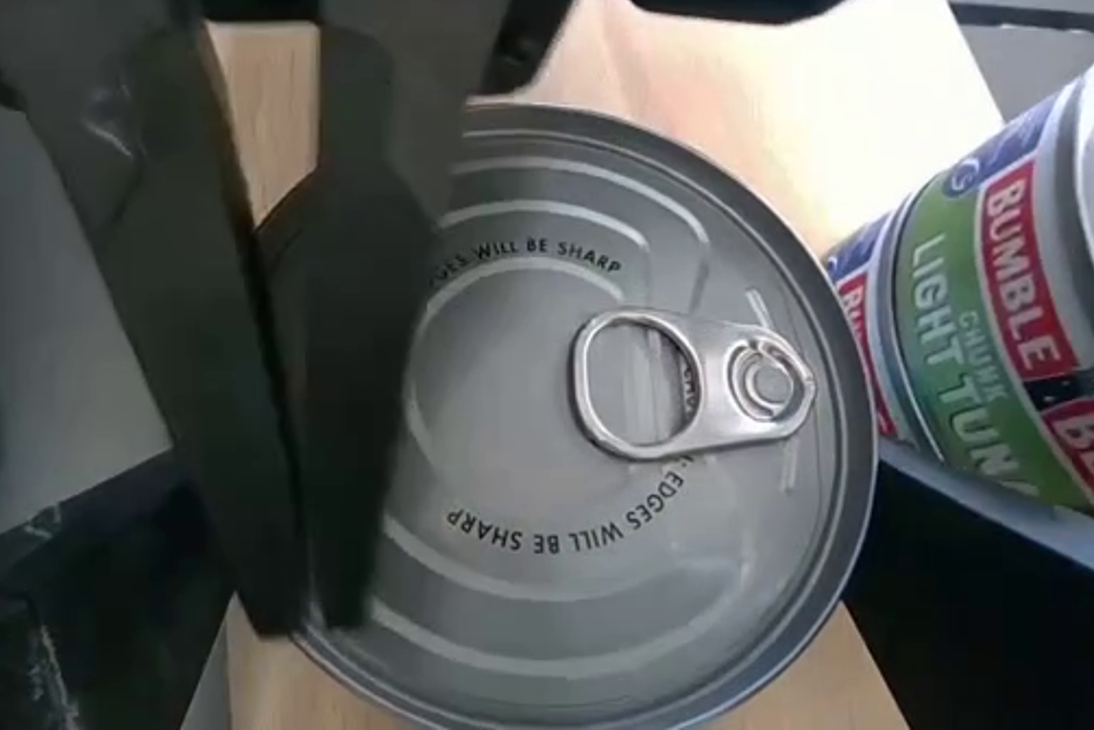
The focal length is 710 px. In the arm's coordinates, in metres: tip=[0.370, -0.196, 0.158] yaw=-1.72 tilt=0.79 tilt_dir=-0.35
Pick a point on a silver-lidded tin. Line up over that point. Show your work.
Silver-lidded tin: pixel (622, 402)
Spot straight below the gripper: (544, 459)
Error right in the image: about 0.005 m
Error up in the image: about 0.003 m
Image right, in the arm's axes = (cos(yaw), sin(yaw)) = (cos(-1.72), sin(-1.72)) = (-0.149, -0.989)
Image up, in the arm's axes = (-sin(yaw), cos(yaw)) = (0.989, -0.149)
Move = error right * image right + error up * image up = 0.005 * (-0.149, -0.989) + 0.003 * (0.989, -0.149) = (0.002, -0.005) m
Goal = tip + move = (0.370, -0.196) + (0.002, -0.005) = (0.372, -0.201) m
Distance to move = sqrt(0.002^2 + (-0.005)^2) = 0.005 m
Lined up to begin with (within 0.02 m)? 0.005 < 0.02, so yes
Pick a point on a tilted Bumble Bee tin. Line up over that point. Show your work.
Tilted Bumble Bee tin: pixel (1034, 319)
Spot straight below the gripper: (544, 459)
Error right in the image: about 0.055 m
Error up in the image: about 0.011 m
Image right, in the arm's axes = (cos(yaw), sin(yaw)) = (cos(-1.72), sin(-1.72)) = (-0.149, -0.989)
Image up, in the arm's axes = (-sin(yaw), cos(yaw)) = (0.989, -0.149)
Move = error right * image right + error up * image up = 0.055 * (-0.149, -0.989) + 0.011 * (0.989, -0.149) = (0.003, -0.056) m
Goal = tip + move = (0.370, -0.196) + (0.003, -0.056) = (0.373, -0.252) m
Distance to move = sqrt(0.003^2 + (-0.056)^2) = 0.056 m
Lined up to begin with (within 0.02 m)? 0.056 >= 0.02, so no
